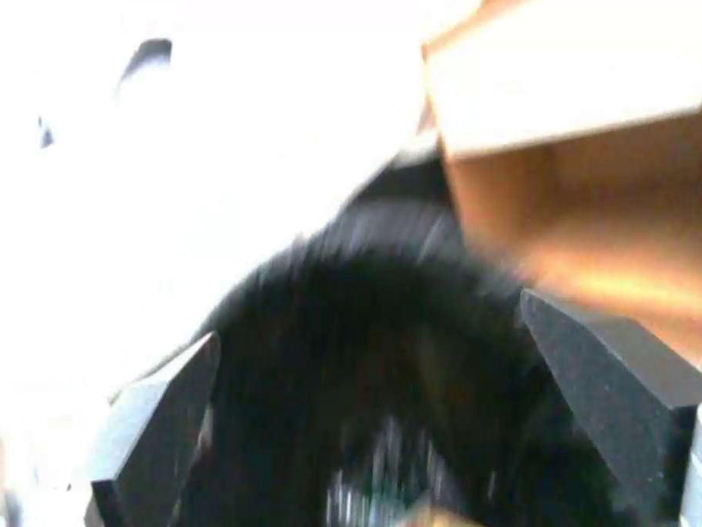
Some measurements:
The distance from the surface at (566, 29) to the surface at (528, 249) is 41.2 centimetres.
The Euclidean distance from the surface at (48, 284) to the surface at (584, 239) measures 84.1 centimetres.
As far as I can tell, the surface at (79, 244) is 47.3 centimetres from the camera.
Of the pair the surface at (528, 249) and the surface at (13, 442), the one farther out is the surface at (528, 249).
The camera sees the surface at (566, 29) at a depth of 44.8 centimetres.
The camera is separated from the surface at (584, 239) by 70.4 centimetres.
The direct distance between the surface at (13, 442) and the surface at (545, 113) works out to 71.5 centimetres.
